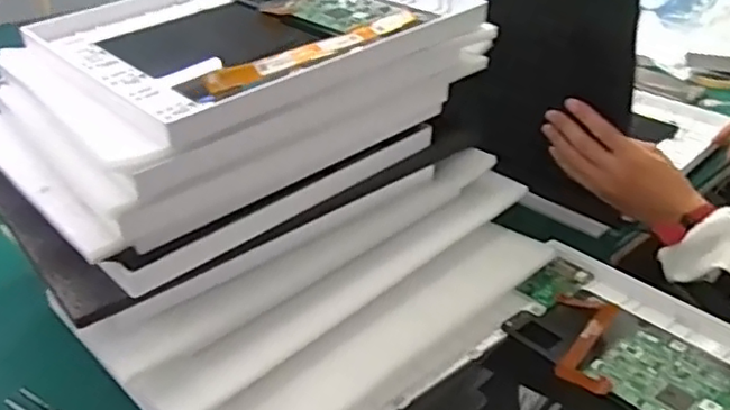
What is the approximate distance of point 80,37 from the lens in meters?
0.575

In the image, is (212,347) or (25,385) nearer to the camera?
(212,347)

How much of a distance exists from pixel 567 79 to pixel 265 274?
1.279ft

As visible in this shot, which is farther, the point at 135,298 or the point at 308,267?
the point at 308,267

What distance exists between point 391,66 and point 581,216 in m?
0.353

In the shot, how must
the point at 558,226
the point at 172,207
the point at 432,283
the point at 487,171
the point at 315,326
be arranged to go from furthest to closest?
1. the point at 558,226
2. the point at 487,171
3. the point at 432,283
4. the point at 315,326
5. the point at 172,207

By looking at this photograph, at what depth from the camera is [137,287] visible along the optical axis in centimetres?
44.4

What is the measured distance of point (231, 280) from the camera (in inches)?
19.86

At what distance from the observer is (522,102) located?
2.445 ft

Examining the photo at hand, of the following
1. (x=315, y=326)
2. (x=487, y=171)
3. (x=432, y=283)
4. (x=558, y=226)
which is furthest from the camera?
(x=558, y=226)

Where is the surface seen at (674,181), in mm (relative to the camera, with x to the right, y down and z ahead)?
(290, -25, 676)

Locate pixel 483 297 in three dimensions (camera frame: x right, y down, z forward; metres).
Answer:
(0.093, 0.072, 0.568)

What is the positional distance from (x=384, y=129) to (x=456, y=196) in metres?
0.102

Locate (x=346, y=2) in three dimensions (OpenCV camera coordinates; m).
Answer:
(-0.017, -0.179, 0.593)

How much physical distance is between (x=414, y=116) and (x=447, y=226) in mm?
100

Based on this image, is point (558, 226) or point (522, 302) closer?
point (522, 302)

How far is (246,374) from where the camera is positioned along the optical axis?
474mm

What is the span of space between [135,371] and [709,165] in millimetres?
753

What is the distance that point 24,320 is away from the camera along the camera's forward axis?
2.079 ft

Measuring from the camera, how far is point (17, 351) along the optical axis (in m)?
0.602

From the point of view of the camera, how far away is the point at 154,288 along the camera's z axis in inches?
17.98

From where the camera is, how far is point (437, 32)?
0.540m

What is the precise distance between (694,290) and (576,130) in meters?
0.178
